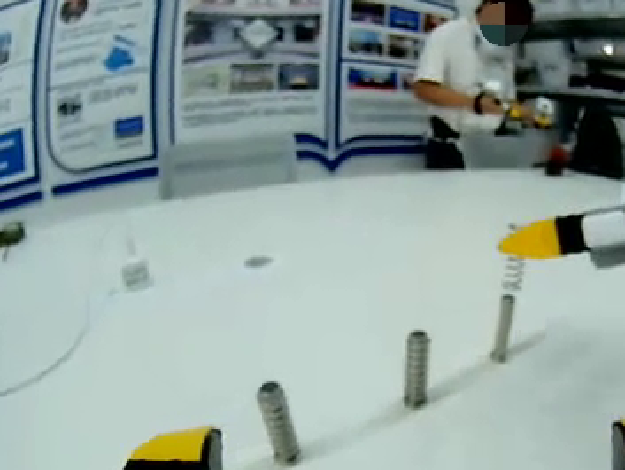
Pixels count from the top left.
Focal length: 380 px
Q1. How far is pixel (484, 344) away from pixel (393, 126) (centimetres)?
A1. They're about 238.4 cm apart.

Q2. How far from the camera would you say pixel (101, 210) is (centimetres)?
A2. That's 194.8 cm.

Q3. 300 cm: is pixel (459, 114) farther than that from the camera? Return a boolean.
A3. false

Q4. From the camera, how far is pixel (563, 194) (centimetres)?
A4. Maybe 92.2 cm.

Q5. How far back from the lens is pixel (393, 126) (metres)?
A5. 2.486 m from the camera.

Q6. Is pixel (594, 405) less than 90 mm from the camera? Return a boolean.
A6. false

